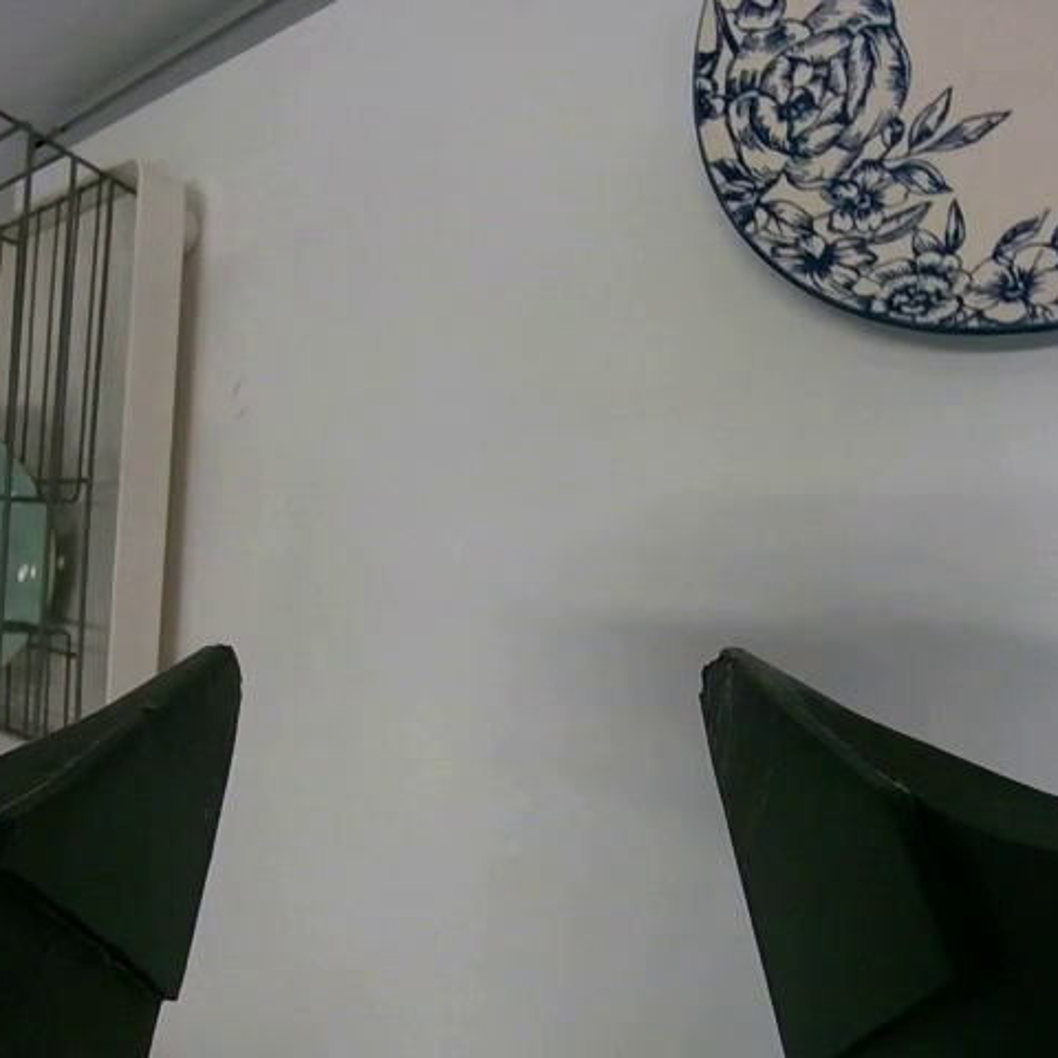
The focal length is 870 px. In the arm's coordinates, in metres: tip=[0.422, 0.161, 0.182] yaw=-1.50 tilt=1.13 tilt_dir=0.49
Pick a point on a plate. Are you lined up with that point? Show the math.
Plate: at (951, 166)
Spot straight below the gripper: (839, 648)
Offset right in the picture ≈ 0.047 m
Offset up in the picture ≈ 0.152 m
Picture right, in the arm's axes = (cos(yaw), sin(yaw)) = (cos(-1.50), sin(-1.50)) = (0.071, -0.997)
Picture up, in the arm's axes = (-sin(yaw), cos(yaw)) = (0.997, 0.071)
Move = offset right × picture right + offset up × picture up = 0.047 × (0.071, -0.997) + 0.152 × (0.997, 0.071) = (0.155, -0.036) m
Target = tip + move = (0.422, 0.161) + (0.155, -0.036) = (0.577, 0.125) m
Length of the move = √(0.155² + (-0.036)²) = 0.159 m
Lined up (within 0.02 m)? 0.159 ≥ 0.02, so no
